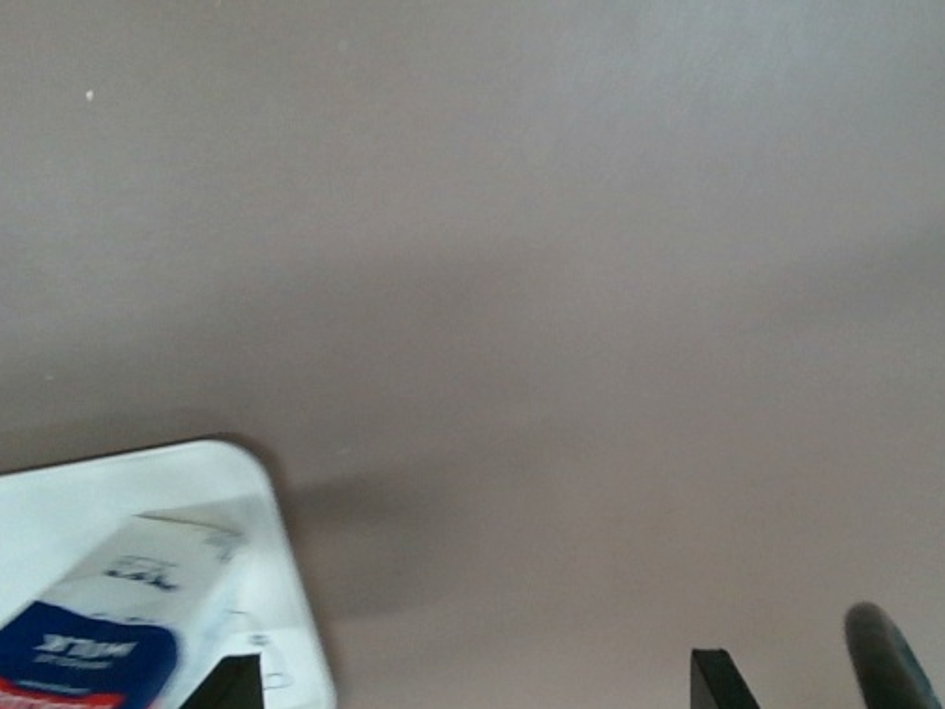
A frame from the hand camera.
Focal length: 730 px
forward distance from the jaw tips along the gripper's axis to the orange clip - not in the image
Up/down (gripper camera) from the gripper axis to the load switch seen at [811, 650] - no load switch in view
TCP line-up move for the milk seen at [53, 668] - 18.4 cm left / 6.7 cm down
